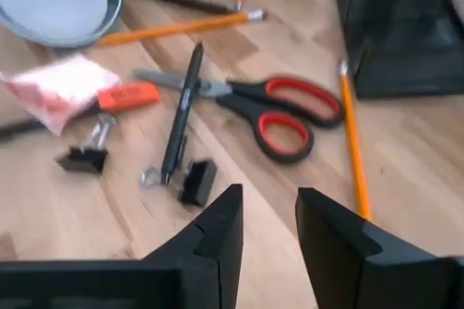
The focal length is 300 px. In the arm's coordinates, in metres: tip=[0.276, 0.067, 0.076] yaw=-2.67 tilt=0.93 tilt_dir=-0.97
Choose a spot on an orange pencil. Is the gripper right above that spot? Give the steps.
Orange pencil: pixel (215, 22)
Spot straight below the gripper: (287, 251)
Gap right in the image ≈ -0.056 m
Gap up in the image ≈ 0.226 m
Image right, in the arm's axes = (cos(yaw), sin(yaw)) = (cos(-2.67), sin(-2.67)) = (-0.891, -0.454)
Image up, in the arm's axes = (-sin(yaw), cos(yaw)) = (0.454, -0.891)
Move = gap right × image right + gap up × image up = -0.056 × (-0.891, -0.454) + 0.226 × (0.454, -0.891) = (0.152, -0.176) m
Target = tip + move = (0.276, 0.067) + (0.152, -0.176) = (0.428, -0.109) m
Length of the move = √(0.152² + (-0.176)²) = 0.233 m
Lined up (within 0.02 m)? 0.233 ≥ 0.02, so no
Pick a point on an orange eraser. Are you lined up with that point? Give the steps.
Orange eraser: pixel (123, 97)
Spot straight below the gripper: (287, 251)
Gap right in the image ≈ -0.130 m
Gap up in the image ≈ 0.127 m
Image right, in the arm's axes = (cos(yaw), sin(yaw)) = (cos(-2.67), sin(-2.67)) = (-0.891, -0.454)
Image up, in the arm's axes = (-sin(yaw), cos(yaw)) = (0.454, -0.891)
Move = gap right × image right + gap up × image up = -0.130 × (-0.891, -0.454) + 0.127 × (0.454, -0.891) = (0.173, -0.054) m
Target = tip + move = (0.276, 0.067) + (0.173, -0.054) = (0.449, 0.013) m
Length of the move = √(0.173² + (-0.054)²) = 0.181 m
Lined up (within 0.02 m)? 0.181 ≥ 0.02, so no
